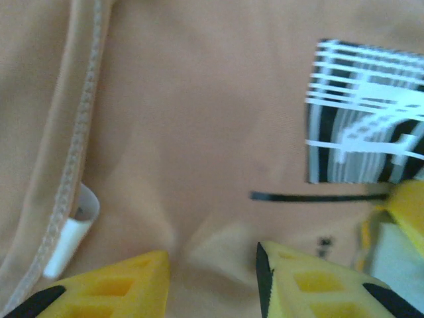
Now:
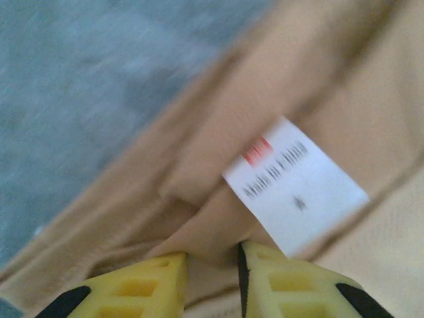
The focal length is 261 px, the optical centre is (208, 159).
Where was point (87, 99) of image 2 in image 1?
out of view
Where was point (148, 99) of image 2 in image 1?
out of view
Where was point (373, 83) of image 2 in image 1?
out of view
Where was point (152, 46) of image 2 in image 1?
out of view
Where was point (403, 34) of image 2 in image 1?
out of view
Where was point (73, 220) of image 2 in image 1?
out of view
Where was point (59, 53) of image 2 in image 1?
out of view
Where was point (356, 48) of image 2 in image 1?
out of view
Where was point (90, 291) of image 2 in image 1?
on the gripper
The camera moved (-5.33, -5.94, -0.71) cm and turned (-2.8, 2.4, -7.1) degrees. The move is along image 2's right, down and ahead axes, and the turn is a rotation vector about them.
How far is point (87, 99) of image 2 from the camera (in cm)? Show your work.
Match in image 1: out of view, so can't triangulate
Estimated depth ≈ 9.0 cm
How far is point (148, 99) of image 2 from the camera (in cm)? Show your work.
Match in image 1: out of view, so can't triangulate
Estimated depth ≈ 9.3 cm
